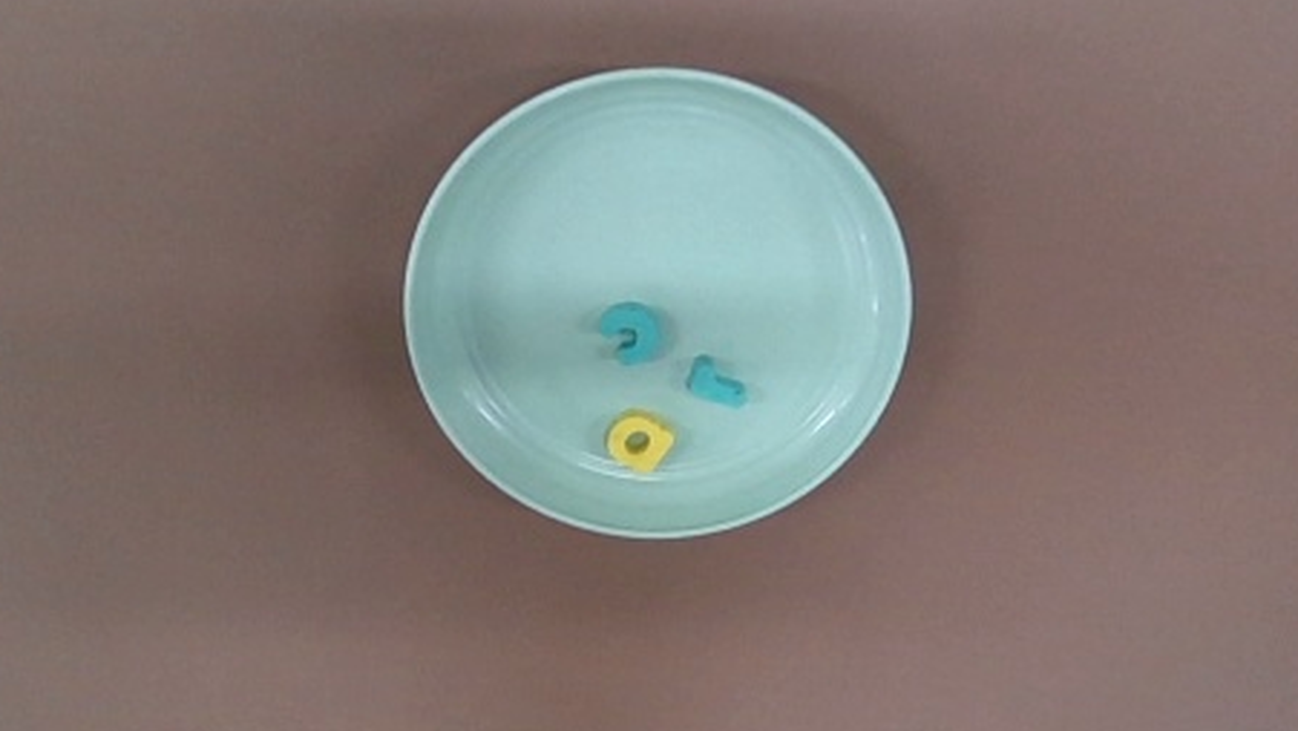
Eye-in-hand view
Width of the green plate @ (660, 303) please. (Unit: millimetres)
199 millimetres
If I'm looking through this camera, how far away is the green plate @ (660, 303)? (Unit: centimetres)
45.9 centimetres
